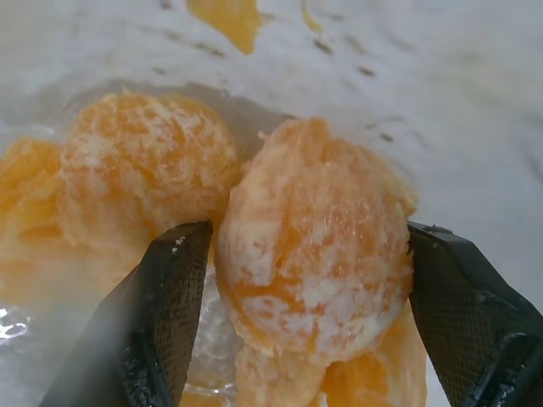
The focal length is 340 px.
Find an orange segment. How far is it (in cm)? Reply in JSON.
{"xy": [316, 270], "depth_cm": 7.2}
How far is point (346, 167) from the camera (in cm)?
7.7
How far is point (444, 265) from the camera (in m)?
0.073
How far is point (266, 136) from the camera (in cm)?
9.7
